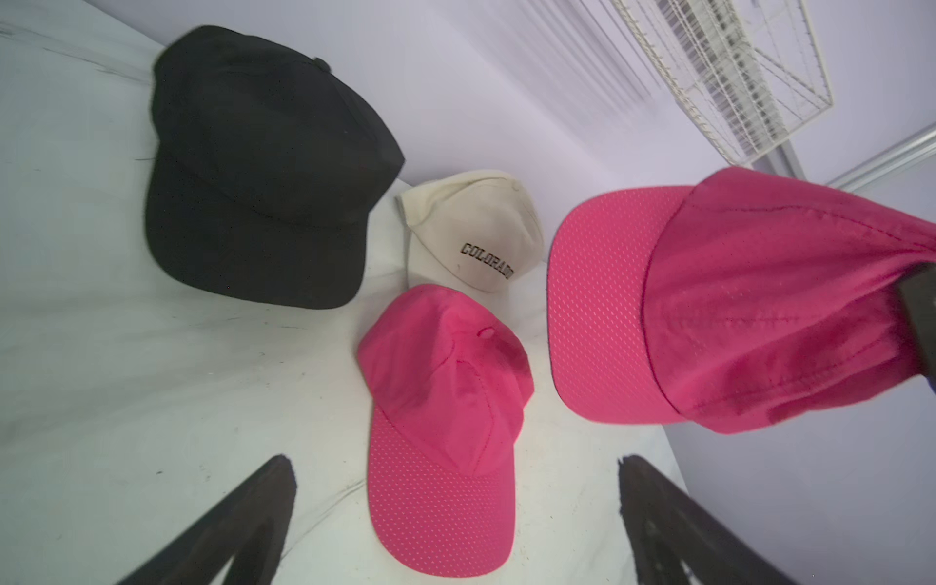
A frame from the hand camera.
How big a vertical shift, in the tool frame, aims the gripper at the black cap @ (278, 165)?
up 5.1 centimetres
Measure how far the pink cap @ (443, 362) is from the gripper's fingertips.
18.3 centimetres
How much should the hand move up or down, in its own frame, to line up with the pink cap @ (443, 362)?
down 8.9 centimetres
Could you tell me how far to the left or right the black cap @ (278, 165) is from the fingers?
left 14.9 centimetres
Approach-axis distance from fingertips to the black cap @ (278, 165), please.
22.0 centimetres
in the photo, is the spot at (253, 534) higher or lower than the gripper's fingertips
lower
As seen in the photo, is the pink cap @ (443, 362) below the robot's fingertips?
no
